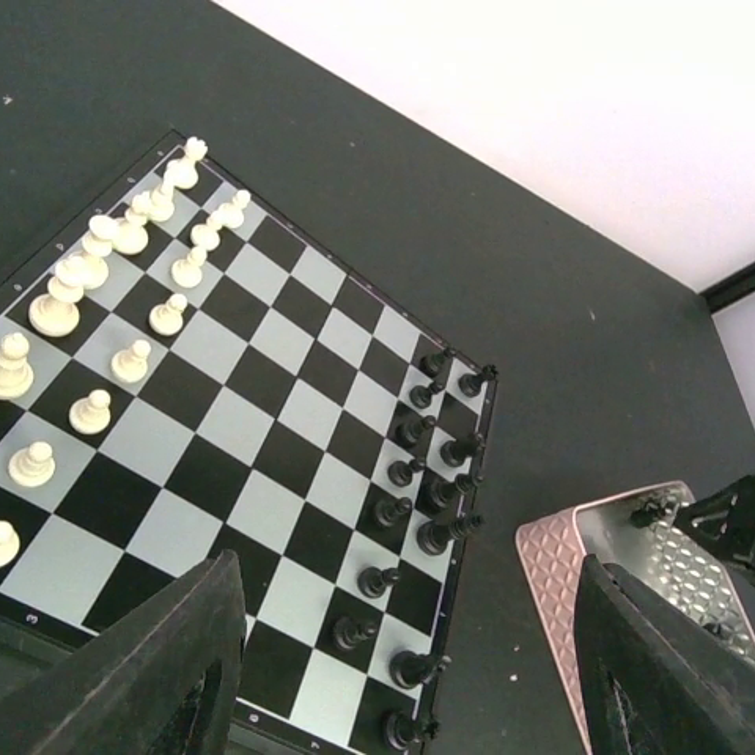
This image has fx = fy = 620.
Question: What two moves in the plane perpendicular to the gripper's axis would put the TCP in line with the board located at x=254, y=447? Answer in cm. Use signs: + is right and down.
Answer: [-8.1, 9.2]

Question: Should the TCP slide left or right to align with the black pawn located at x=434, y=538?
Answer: right

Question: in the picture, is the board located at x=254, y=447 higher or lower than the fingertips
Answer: higher

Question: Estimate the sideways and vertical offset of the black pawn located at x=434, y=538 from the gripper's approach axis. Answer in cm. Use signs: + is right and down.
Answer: [1.1, 15.8]

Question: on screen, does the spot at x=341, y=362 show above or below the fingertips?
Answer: above

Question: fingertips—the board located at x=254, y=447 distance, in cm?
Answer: 22.7

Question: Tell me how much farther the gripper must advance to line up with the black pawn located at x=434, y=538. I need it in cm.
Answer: 20.3

